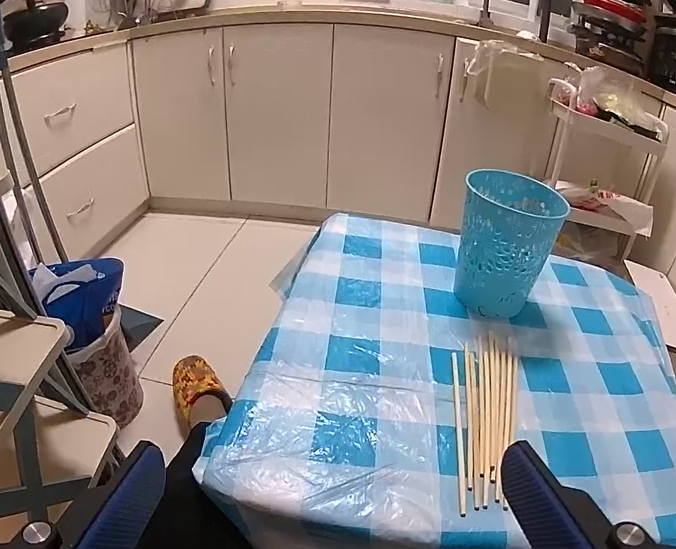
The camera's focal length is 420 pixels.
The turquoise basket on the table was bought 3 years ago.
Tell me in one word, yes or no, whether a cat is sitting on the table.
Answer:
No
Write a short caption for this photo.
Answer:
Chopsticks and a basket on a kitchen table
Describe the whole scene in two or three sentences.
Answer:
A table with a blue-and-white checked cover stands in a kitchen, holding a row of thin wooden sticks and a turquoise perforated basket. Pale cabinets line the walls behind it, with a white rack of items on the right. On the left are a bin, a blue bag and a foot in a patterned slipper.
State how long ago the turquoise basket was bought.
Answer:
3 years ago
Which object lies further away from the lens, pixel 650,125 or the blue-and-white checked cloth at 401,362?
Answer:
It would be pixel 650,125.
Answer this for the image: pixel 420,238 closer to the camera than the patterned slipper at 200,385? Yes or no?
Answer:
yes
